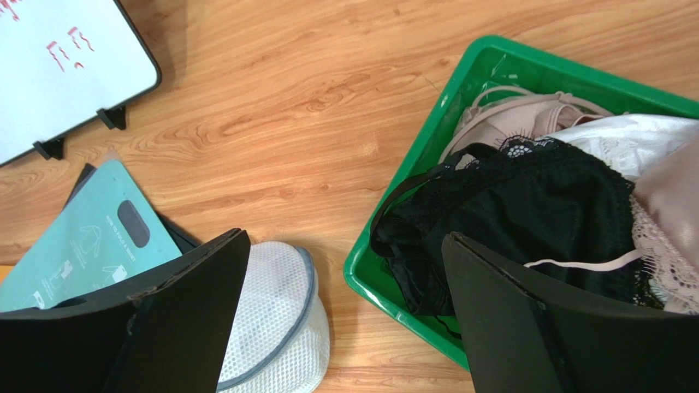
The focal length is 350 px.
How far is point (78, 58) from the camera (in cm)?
47.2
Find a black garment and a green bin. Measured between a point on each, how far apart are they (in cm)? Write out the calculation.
Black garment: pixel (535, 200), depth ≈ 21.3 cm
Green bin: pixel (498, 63), depth ≈ 29.9 cm
Difference in the image plane ≈ 11.7 cm
Depth difference = 29.9 − 21.3 = 8.6 cm
Straight-line distance = √(difference in the image plane² + depth difference²) = √(11.7² + 8.6²) = 14.5 cm
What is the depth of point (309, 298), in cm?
32.0
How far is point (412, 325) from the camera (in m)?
0.286
